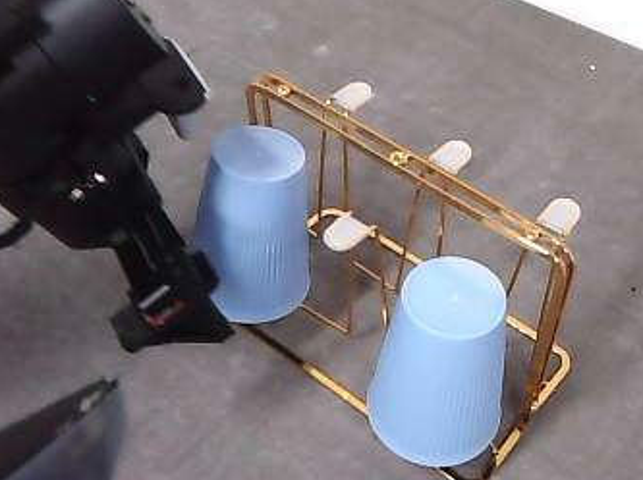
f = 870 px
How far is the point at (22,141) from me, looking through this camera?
approx. 40.2 cm

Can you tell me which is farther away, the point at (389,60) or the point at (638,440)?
the point at (389,60)

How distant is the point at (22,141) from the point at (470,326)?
approx. 22.7 cm

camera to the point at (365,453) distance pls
approx. 55.1 cm

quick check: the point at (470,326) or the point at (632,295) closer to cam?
the point at (470,326)

